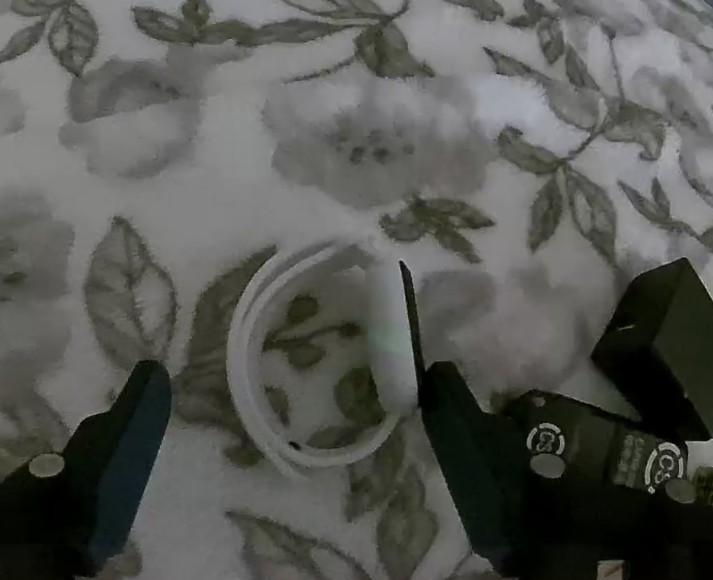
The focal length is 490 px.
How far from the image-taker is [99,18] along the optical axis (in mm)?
146

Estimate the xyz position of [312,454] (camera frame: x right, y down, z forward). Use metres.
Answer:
(-0.011, 0.043, 0.122)

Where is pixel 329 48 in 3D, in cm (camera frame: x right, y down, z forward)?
(-0.8, -8.6, 16.0)

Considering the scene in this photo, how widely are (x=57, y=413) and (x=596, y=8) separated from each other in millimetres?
289

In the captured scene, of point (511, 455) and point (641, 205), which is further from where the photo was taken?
point (641, 205)

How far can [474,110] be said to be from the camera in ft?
0.529

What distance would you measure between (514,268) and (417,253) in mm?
34

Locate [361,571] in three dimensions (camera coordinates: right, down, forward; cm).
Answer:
(0.4, 8.0, 12.2)

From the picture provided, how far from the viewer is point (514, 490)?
76 millimetres

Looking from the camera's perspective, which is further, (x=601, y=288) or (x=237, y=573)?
(x=601, y=288)

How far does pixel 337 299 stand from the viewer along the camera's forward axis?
0.140 meters

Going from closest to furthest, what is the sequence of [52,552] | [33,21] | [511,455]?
[52,552], [511,455], [33,21]

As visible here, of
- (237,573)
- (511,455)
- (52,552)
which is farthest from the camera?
(237,573)

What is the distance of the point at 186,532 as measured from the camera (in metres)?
0.115

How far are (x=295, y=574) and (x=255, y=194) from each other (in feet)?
0.363

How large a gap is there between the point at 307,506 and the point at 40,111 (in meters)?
0.152

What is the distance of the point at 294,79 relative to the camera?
0.153m

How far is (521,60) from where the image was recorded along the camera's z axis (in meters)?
0.178

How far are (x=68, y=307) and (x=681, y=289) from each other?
0.613 feet

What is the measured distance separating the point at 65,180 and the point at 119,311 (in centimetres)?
4.6

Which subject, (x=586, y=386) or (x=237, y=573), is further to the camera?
(x=586, y=386)

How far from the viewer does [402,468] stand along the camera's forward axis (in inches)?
5.19

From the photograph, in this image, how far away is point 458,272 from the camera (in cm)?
14.9
